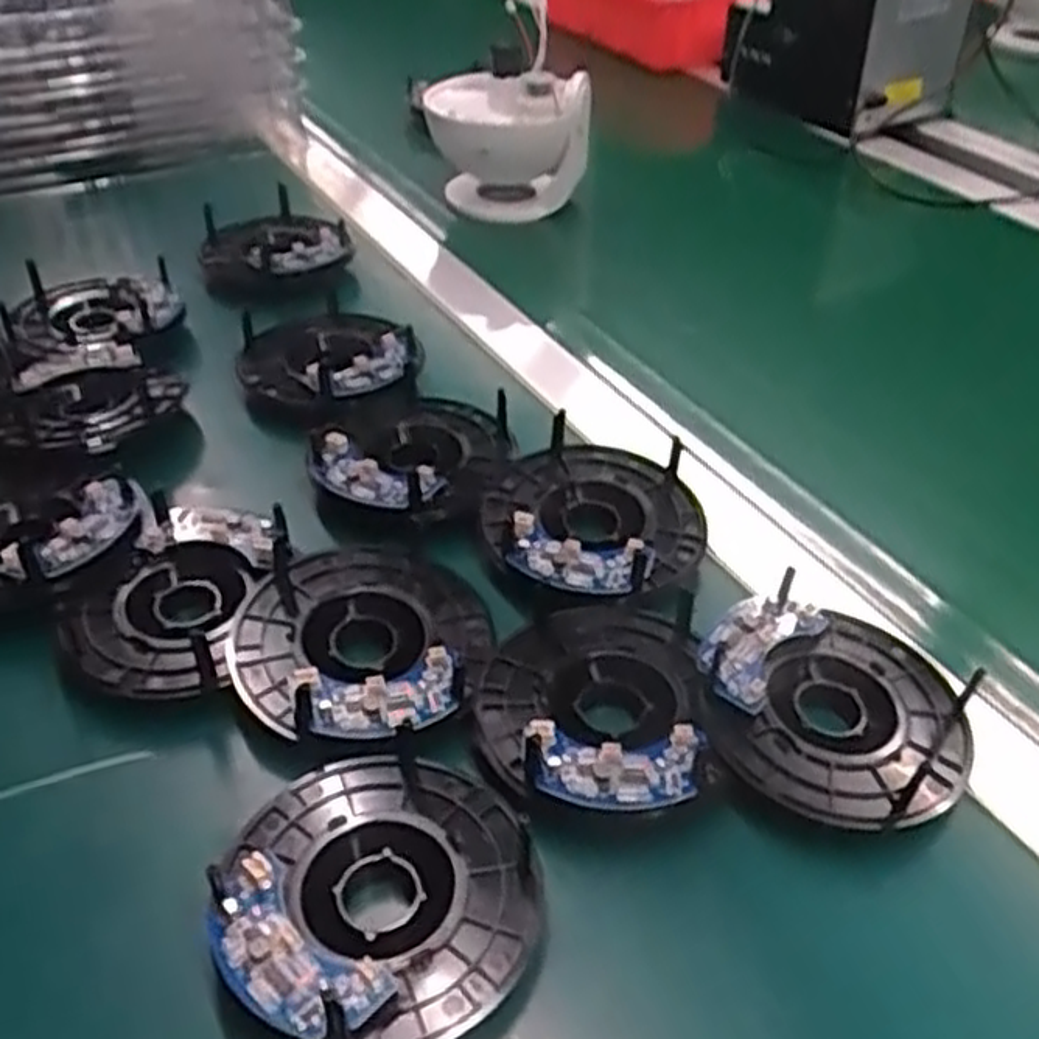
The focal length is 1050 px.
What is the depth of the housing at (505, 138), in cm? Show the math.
Endpoints: (422, 112), (590, 112)
Real span ≈ 13.1 cm
Span in the image = 590 − 422 = 168 px
Distance from the camera = focal length × real span / span in the image = 1050 × 13.1 / 168 = 81.9 cm
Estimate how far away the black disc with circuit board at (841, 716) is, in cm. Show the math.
Endpoints: (701, 643), (967, 785)
Real span ≈ 11.3 cm
Span in the image = √((967 − 701)² + (785 − 643)²) = 302 px
Distance from the camera = focal length × real span / span in the image = 1050 × 11.3 / 302 = 39.3 cm
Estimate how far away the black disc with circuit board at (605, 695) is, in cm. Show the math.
Endpoints: (472, 708), (701, 708)
Real span ≈ 8.5 cm
Span in the image = 701 − 472 = 229 px
Distance from the camera = focal length × real span / span in the image = 1050 × 8.5 / 229 = 39.0 cm
